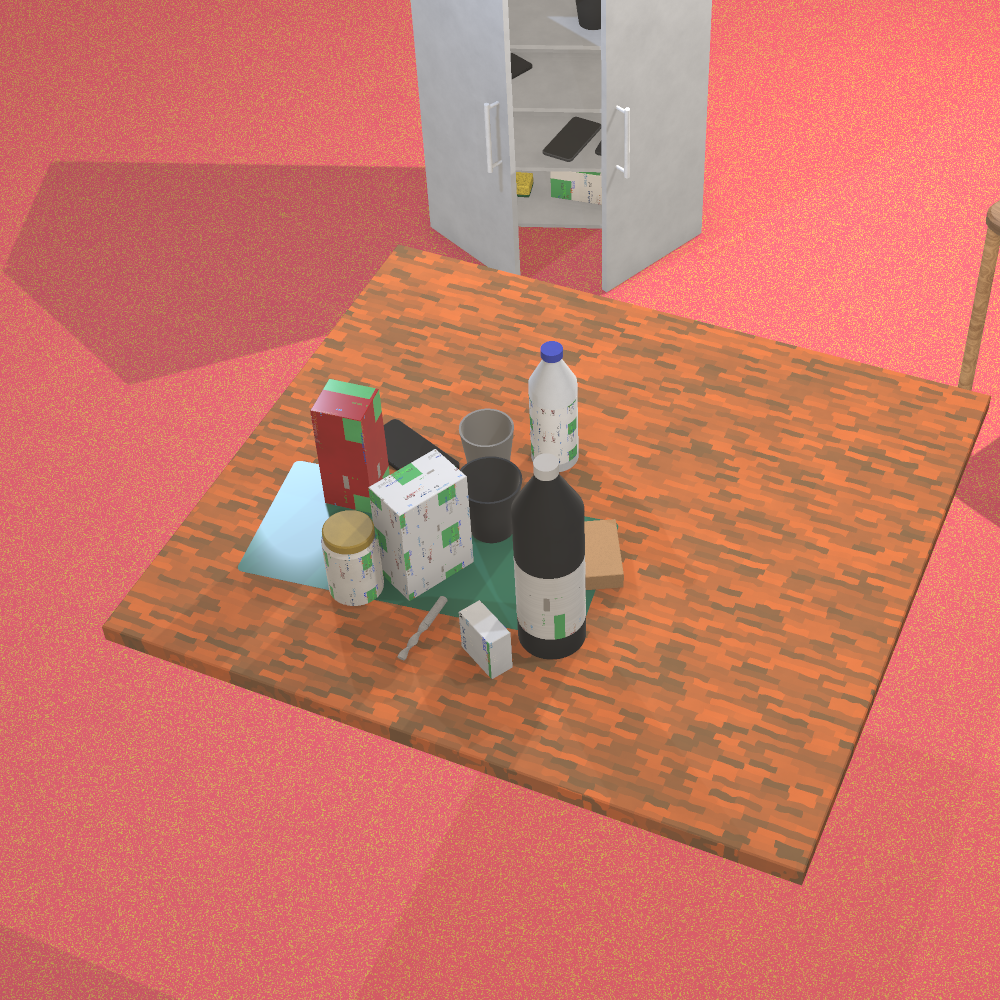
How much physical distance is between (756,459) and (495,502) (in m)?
0.404

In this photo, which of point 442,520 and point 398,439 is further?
point 398,439

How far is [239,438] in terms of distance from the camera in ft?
12.060

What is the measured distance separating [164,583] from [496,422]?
0.502 meters

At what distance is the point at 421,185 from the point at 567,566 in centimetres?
222.3

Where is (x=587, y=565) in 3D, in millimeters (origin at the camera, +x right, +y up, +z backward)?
(115, -86, -2383)

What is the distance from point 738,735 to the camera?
2.216 meters

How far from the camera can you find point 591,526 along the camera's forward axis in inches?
95.71

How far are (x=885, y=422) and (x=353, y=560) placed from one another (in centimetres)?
80.5

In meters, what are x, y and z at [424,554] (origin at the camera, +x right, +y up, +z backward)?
(-0.098, -0.071, -2.351)

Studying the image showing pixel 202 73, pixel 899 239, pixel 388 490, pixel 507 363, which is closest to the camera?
pixel 388 490

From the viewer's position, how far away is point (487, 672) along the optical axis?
2.294 m

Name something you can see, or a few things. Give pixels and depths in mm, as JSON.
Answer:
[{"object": "bottle", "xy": [549, 563], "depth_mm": 2179}, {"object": "jar", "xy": [352, 558], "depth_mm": 2315}]

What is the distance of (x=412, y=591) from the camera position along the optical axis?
2.380m

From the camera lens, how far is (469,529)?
2383mm

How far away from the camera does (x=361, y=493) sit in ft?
8.132

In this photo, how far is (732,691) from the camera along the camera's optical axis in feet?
7.425
